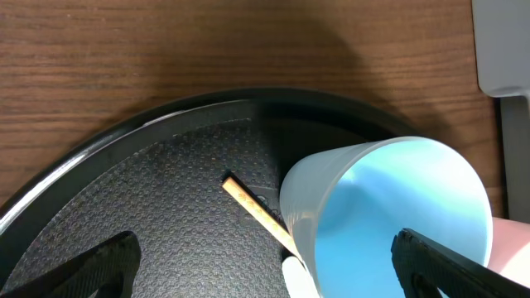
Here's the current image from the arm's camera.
Q: find the forward offset of the shallow black tray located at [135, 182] from the fingertips along the approach axis
Measure in mm. A rough figure will do. Number only.
A: 59
Q: find the forward offset of the light-blue cup from the fingertips along the approach axis
Measure in mm. A rough figure will do. Number only.
A: 63
Q: find the forward offset of the thin wooden stick from the fingertips along the approach axis
Measure in mm. A rough figure will do. Number only.
A: 67
Q: On which side, left or right, of the fingers is the shallow black tray?
A: left
Q: Sideways, where's the thin wooden stick compared to the fingertips? Measure in mm. A rough figure will do. Number only. Use signs: + is right.
A: -20
